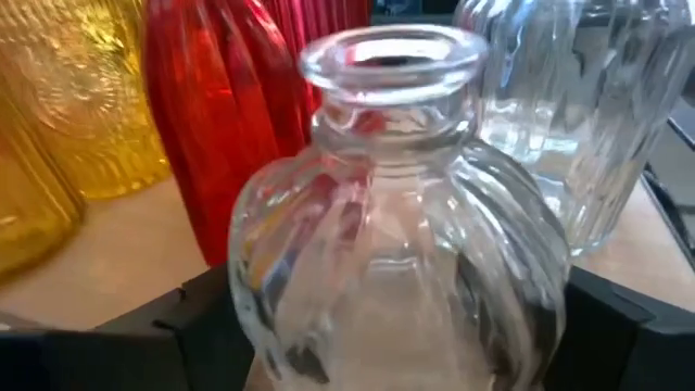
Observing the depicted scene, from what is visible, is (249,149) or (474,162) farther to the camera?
(249,149)

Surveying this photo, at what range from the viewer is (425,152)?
6.6 cm

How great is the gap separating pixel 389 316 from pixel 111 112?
157 millimetres

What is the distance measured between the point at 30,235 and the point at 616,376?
7.28 inches

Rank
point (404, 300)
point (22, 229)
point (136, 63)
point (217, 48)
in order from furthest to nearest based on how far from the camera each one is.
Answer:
point (136, 63), point (22, 229), point (217, 48), point (404, 300)

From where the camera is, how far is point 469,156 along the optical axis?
7.0 centimetres

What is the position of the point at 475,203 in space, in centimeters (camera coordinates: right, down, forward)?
(2.3, 0.1, 6.6)

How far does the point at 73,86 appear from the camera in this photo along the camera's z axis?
140 millimetres

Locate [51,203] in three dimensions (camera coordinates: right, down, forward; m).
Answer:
(-0.122, 0.003, 0.140)

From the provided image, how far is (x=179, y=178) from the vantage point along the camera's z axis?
11.2 centimetres

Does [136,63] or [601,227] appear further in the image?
[136,63]

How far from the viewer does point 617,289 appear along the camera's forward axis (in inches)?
2.86

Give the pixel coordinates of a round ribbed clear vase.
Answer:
(396, 217)

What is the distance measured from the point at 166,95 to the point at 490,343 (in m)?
0.102

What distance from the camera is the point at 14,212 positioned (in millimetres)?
126

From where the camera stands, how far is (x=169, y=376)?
58 millimetres

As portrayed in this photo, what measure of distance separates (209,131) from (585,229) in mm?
123

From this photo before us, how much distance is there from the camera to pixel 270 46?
10.6 cm
